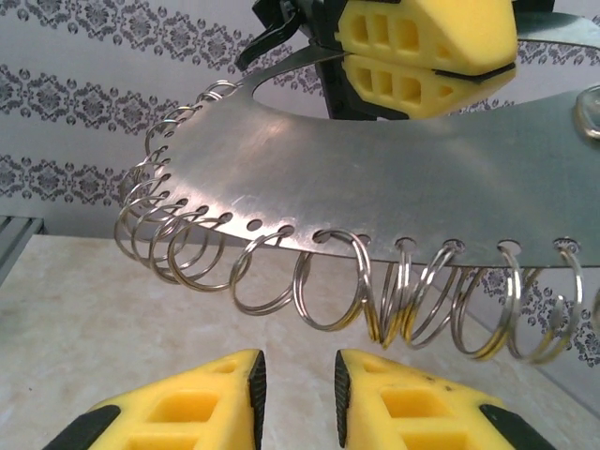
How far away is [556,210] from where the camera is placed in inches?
2.80

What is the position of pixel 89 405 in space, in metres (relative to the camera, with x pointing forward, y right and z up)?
(0.324, -0.187, -0.157)

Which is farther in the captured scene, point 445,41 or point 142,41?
point 142,41

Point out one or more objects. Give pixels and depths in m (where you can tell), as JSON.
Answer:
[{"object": "keyring", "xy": [360, 281]}, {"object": "beige marbled tabletop", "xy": [56, 309], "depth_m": 0.426}, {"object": "round wire split rings", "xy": [394, 305]}]

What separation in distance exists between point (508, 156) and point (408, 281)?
0.039 metres

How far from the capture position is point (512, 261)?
0.218ft

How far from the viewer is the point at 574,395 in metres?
0.514

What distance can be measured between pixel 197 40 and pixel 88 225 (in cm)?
37.2

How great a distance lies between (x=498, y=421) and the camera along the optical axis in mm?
58

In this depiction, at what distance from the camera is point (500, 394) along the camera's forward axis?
47.3cm

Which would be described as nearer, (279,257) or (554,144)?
(554,144)

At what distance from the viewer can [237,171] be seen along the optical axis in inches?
4.14

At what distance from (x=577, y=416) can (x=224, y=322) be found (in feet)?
1.539

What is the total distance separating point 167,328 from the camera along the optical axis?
442 millimetres

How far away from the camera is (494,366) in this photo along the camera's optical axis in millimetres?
532

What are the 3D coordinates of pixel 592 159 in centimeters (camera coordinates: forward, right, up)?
(7.7, 6.2, 1.5)

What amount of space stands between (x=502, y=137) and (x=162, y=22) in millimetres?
629

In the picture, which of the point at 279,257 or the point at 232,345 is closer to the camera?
the point at 232,345
